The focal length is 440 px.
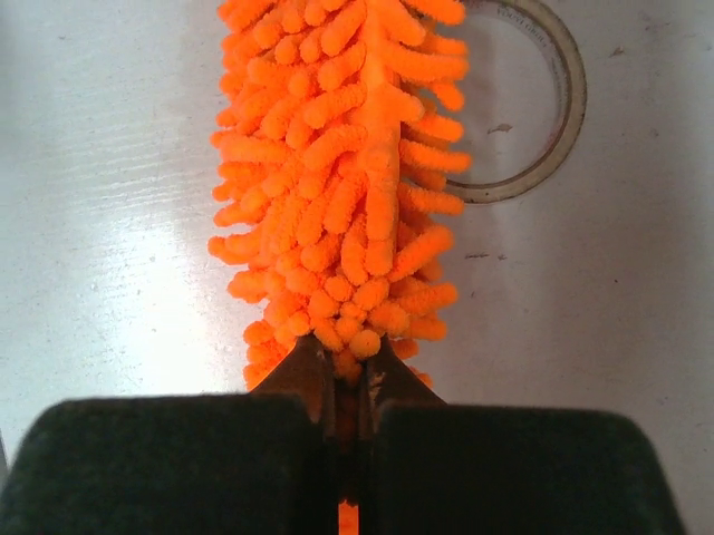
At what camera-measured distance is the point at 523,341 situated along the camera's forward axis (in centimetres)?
19.5

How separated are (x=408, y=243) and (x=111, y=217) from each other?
0.128m

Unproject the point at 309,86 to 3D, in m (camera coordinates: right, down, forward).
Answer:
(-0.014, -0.058, 0.137)

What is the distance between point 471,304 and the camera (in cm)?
19.3

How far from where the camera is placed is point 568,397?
0.197 metres

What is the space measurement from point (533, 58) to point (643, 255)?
10.0cm

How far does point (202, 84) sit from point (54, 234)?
8.8cm

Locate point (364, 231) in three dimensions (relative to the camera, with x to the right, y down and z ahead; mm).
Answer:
(3, -12, 133)

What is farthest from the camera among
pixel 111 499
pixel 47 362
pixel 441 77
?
pixel 47 362

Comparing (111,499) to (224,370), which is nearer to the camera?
(111,499)

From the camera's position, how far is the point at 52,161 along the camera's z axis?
7.17 inches

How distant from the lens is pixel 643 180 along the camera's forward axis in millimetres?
196

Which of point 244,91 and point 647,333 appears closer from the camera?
point 244,91

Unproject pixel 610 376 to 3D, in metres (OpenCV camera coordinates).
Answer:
(0.115, 0.047, 0.198)

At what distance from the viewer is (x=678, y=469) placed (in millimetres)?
201

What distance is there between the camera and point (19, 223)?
0.182 m

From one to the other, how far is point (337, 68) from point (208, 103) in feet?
0.256

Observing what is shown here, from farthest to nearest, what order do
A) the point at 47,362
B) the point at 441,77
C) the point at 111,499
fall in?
the point at 47,362
the point at 441,77
the point at 111,499

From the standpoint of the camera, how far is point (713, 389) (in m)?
0.200

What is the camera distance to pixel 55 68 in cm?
18.1

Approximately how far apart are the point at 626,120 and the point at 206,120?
183 millimetres

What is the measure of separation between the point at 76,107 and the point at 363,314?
0.511 ft

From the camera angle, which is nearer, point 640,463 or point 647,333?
point 640,463
